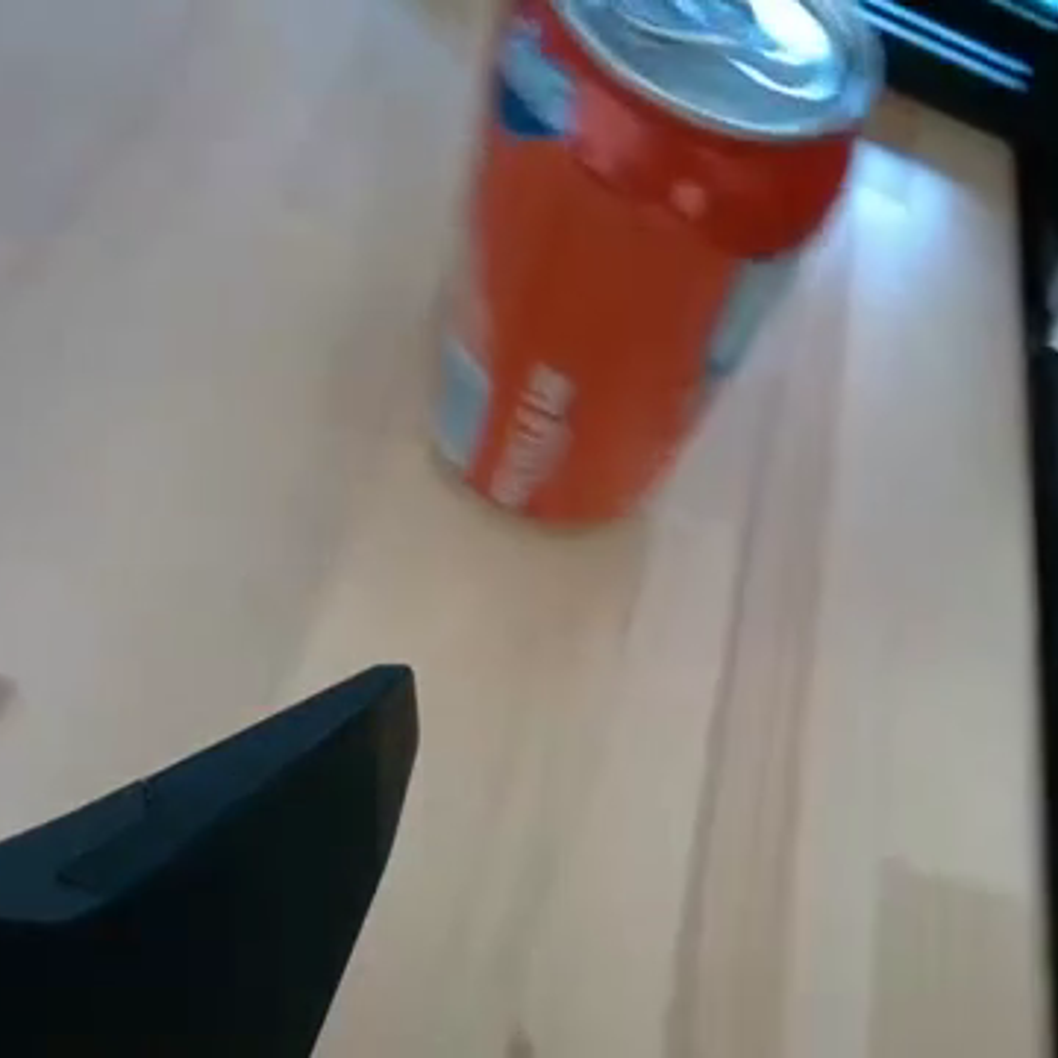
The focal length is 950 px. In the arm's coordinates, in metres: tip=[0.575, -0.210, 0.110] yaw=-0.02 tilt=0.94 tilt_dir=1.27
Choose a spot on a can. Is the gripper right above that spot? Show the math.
Can: pixel (674, 116)
Spot straight below the gripper: (534, 882)
Offset right in the picture ≈ -0.012 m (measured in the arm's xy plane; from this camera angle, the point appears right of the landing spot)
Offset up in the picture ≈ 0.091 m
Picture right, in the arm's axes = (cos(yaw), sin(yaw)) = (cos(-0.02), sin(-0.02)) = (1.000, -0.020)
Picture up, in the arm's axes = (-sin(yaw), cos(yaw)) = (0.020, 1.000)
Move = offset right × picture right + offset up × picture up = -0.012 × (1.000, -0.020) + 0.091 × (0.020, 1.000) = (-0.010, 0.091) m
New position = tip + move = (0.575, -0.210) + (-0.010, 0.091) = (0.565, -0.119) m
Distance to move = √((-0.010)² + 0.091²) = 0.092 m
Lined up (within 0.02 m)? 0.092 ≥ 0.02, so no
